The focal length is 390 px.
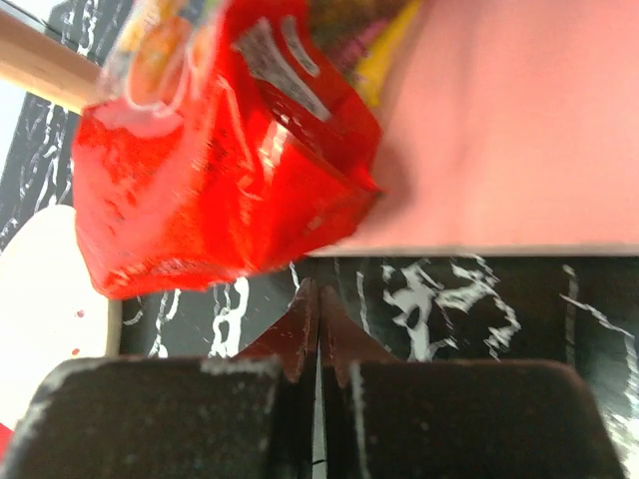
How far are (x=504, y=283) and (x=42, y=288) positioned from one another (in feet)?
1.119

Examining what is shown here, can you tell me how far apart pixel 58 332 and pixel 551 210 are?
0.325 metres

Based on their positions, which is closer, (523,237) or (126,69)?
(523,237)

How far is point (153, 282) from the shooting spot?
0.468 feet

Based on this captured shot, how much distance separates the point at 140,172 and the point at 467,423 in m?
0.115

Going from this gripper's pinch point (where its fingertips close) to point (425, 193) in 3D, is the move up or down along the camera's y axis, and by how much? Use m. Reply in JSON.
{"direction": "up", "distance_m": 0.037}

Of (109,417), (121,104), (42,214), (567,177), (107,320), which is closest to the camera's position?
(109,417)

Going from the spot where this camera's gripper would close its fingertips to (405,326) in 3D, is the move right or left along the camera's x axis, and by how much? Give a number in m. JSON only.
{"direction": "right", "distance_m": 0.035}

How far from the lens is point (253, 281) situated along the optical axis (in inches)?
8.19

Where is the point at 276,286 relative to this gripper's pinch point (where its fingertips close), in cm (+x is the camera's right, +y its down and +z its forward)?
(-2.2, 0.3, 5.0)

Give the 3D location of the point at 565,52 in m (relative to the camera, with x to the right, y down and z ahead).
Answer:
(0.076, -0.060, 0.121)

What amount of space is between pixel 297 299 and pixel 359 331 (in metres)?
0.033

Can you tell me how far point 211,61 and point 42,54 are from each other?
6.61 inches

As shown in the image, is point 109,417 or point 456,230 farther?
point 456,230

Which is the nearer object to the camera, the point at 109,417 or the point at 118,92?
the point at 109,417

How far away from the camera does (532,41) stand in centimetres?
12.7

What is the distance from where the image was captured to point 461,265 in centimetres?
15.3

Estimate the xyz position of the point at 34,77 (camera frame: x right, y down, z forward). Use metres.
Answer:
(-0.145, -0.084, 0.194)

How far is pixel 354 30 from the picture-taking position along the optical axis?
12.8 cm

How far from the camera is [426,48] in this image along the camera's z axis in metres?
0.147

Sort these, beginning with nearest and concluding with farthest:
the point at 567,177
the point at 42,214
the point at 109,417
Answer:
the point at 109,417
the point at 567,177
the point at 42,214

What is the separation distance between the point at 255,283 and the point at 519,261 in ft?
0.415

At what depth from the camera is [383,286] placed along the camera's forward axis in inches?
6.63

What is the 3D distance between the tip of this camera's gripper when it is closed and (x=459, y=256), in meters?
0.058

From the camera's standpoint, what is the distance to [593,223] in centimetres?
11.1

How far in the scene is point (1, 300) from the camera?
1.125ft

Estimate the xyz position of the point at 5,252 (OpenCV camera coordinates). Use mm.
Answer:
(-287, 8, 348)
